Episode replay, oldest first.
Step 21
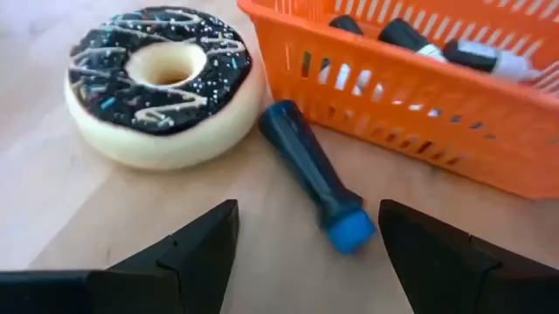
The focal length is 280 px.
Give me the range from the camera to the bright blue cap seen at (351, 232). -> Around 99 mm
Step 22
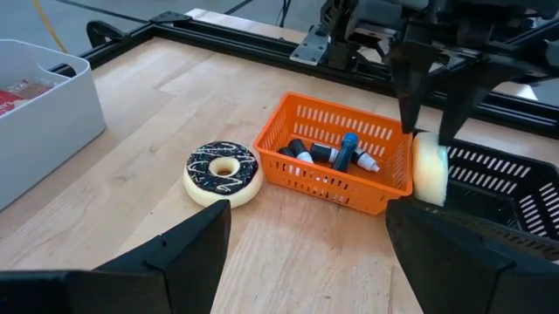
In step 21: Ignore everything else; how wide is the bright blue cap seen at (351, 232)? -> Around 16 mm
